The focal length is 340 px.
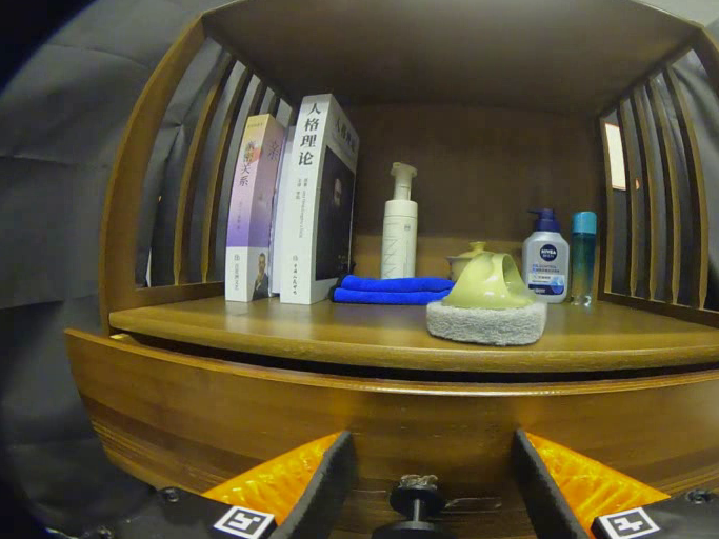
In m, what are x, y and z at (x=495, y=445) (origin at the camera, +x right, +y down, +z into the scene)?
(0.056, 0.089, 0.124)

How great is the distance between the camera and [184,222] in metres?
0.343

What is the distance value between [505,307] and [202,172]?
37.7 cm

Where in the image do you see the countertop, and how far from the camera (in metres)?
(351, 336), 0.211 metres

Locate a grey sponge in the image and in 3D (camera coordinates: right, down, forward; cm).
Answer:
(486,307), at (7.3, 2.5, 18.8)

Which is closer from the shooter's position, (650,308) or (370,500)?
(370,500)

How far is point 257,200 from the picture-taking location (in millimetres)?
368

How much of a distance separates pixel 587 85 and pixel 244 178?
48.4cm

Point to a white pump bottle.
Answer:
(399,225)

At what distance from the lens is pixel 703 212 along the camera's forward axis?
0.204 meters

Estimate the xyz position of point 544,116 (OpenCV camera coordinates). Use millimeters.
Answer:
(295, -318, 479)

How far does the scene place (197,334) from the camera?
21.2cm

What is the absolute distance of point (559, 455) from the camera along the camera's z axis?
9.5 centimetres

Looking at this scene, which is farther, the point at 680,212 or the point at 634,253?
the point at 634,253

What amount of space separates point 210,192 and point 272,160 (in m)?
0.086

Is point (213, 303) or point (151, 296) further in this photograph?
point (213, 303)

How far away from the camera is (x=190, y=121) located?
85.9 cm

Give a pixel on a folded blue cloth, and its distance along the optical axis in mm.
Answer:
(392,286), 373 mm

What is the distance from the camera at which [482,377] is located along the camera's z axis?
16.4cm

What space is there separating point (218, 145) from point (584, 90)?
1.695 ft

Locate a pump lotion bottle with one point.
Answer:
(545, 257)

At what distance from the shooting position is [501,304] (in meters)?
0.186
